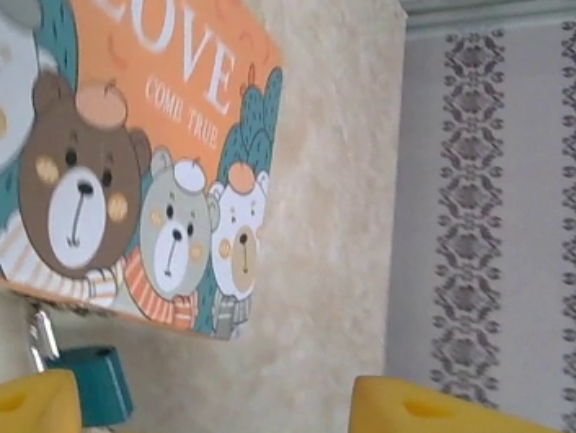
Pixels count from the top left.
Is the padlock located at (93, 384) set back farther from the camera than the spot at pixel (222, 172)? No
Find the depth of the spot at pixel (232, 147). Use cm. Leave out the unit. 24.4
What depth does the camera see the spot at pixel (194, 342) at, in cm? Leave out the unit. 36.2
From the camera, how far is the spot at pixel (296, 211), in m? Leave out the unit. 0.490
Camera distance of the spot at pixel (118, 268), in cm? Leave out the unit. 18.3
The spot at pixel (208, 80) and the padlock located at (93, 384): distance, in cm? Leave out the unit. 11.1
